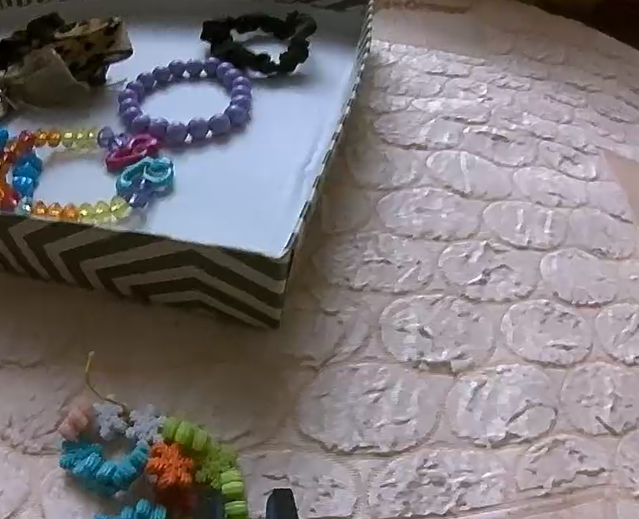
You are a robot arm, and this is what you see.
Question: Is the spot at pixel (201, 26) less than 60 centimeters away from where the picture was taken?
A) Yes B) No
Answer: A) Yes

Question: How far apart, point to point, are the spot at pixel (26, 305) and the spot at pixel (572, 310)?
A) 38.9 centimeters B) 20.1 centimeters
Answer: B) 20.1 centimeters

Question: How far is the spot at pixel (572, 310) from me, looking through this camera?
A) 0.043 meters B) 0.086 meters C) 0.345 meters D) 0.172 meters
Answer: D) 0.172 meters

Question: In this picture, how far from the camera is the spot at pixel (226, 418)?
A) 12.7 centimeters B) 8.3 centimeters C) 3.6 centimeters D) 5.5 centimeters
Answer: A) 12.7 centimeters

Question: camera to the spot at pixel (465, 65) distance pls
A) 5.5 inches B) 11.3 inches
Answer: B) 11.3 inches

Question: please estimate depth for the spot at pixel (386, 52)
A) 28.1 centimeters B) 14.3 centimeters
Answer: A) 28.1 centimeters

